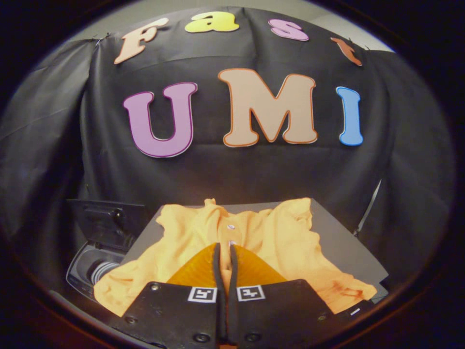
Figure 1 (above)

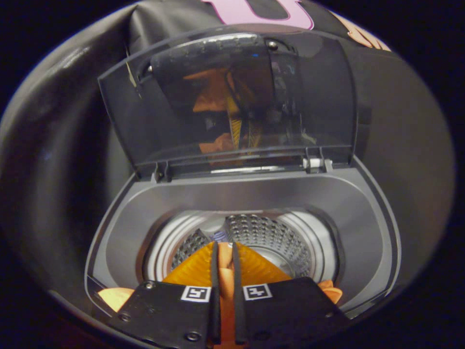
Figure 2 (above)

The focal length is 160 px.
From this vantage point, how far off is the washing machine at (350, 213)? 14.9 cm.
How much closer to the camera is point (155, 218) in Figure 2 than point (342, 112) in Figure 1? 23.9 cm.
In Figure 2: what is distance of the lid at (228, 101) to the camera 16.6 cm.
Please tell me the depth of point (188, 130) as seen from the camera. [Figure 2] 19.1 cm.
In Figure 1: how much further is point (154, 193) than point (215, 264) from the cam 48.5 cm.
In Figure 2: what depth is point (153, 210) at 21.2 cm.
